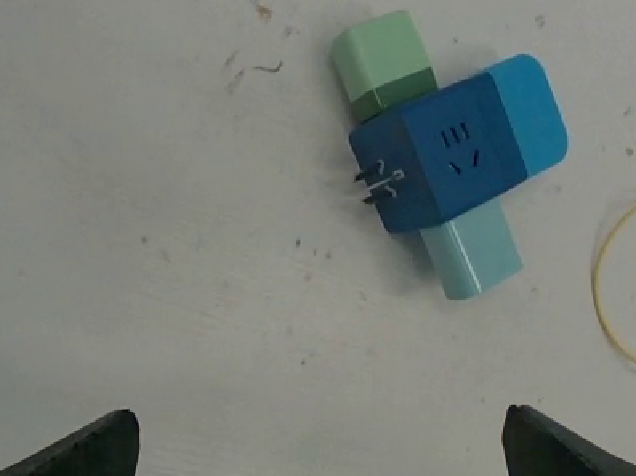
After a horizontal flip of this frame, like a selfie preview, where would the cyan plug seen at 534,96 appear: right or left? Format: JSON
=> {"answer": "left"}
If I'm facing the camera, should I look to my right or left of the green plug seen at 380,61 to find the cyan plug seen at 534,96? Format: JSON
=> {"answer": "left"}
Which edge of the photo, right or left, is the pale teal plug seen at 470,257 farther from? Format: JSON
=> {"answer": "left"}
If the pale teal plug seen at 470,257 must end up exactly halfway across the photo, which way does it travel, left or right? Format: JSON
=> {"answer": "left"}
